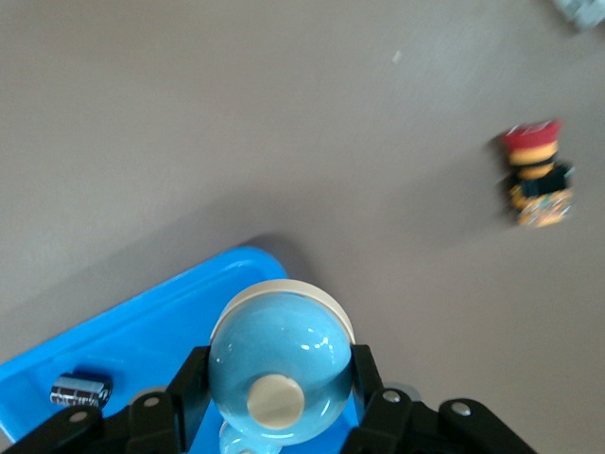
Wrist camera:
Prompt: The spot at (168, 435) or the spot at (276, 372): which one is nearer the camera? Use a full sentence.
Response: Between the spot at (276, 372) and the spot at (168, 435), the nearer to the camera turns out to be the spot at (168, 435).

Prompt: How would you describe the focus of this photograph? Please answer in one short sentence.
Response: The image is somewhat soft, with fine details appearing blurred.

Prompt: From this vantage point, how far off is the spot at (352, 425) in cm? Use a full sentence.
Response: From the lens, the spot at (352, 425) is about 34.1 centimetres away.

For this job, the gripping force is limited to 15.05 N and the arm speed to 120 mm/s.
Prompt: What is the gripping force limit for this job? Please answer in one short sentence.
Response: The gripping force limit is 15.05 N.

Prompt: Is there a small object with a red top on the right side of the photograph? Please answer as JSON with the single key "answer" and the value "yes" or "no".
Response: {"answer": "yes"}

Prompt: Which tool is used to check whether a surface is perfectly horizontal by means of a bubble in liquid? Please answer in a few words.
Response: A spirit level

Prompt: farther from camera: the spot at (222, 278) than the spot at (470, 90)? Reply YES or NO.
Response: YES

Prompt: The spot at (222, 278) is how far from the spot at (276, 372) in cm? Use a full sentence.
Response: The actual distance between the spot at (276, 372) and the spot at (222, 278) is close to 22.4 centimetres.

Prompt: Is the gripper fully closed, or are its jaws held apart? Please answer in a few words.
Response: Held apart, around an object

